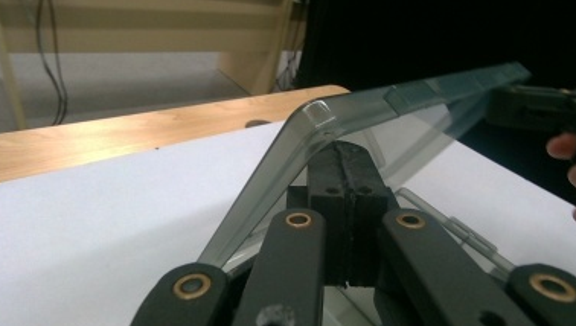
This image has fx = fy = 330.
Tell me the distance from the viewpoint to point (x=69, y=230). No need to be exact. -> 23 centimetres.
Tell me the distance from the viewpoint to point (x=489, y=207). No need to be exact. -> 36 centimetres.
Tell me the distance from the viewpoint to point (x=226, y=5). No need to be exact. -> 153 centimetres.
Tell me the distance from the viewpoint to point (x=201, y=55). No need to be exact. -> 235 centimetres.
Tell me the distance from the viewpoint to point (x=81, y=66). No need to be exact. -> 190 centimetres.
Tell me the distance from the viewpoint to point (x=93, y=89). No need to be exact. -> 173 centimetres.
